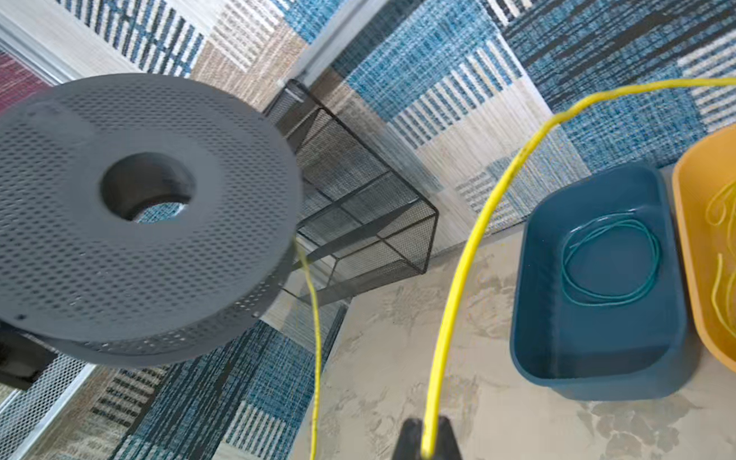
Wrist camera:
1. What's the 3D distance point column 494, row 455 to point column 263, row 373?
55 cm
2. What's the 3D distance point column 14, row 122 to point column 148, row 292?
14 cm
3. What's the 3D distance point column 133, row 343 to point column 179, row 115?
15 cm
4. distance from camera to point column 179, row 115?
31 cm
